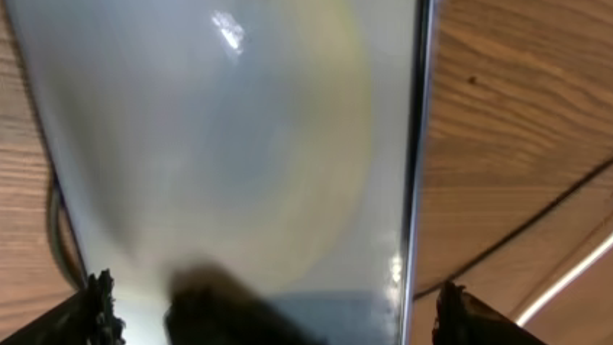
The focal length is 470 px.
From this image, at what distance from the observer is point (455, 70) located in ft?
0.713

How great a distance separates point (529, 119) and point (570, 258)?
0.242 m

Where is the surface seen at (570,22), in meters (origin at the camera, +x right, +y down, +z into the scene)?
(0.126, -0.072, 0.227)

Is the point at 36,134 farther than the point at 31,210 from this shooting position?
No

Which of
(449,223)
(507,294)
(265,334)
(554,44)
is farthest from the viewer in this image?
(507,294)

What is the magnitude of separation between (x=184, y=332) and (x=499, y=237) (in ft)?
1.015

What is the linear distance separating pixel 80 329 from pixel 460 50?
0.185 m

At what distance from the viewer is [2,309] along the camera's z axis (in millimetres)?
204

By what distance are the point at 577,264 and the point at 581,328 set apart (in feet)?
0.916

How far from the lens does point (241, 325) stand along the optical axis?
3.90 inches

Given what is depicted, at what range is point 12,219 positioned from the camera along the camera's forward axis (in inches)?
6.86

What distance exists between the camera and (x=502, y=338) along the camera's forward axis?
0.256ft

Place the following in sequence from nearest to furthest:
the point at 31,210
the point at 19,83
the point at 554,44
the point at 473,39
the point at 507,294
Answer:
the point at 19,83
the point at 31,210
the point at 473,39
the point at 554,44
the point at 507,294

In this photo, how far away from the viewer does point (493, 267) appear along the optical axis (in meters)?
0.394

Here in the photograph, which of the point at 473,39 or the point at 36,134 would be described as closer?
the point at 36,134

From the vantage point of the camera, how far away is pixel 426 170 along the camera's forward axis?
0.862 ft

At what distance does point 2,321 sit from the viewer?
0.686 ft

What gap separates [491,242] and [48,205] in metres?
0.302

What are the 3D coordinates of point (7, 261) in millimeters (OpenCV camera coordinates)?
(-123, 37, 188)

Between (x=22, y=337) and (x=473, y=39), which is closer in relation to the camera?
(x=22, y=337)

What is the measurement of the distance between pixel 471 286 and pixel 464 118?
0.679 feet

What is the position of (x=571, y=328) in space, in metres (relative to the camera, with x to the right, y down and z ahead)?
(0.348, 0.204, 0.649)

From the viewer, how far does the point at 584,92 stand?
27.3 centimetres
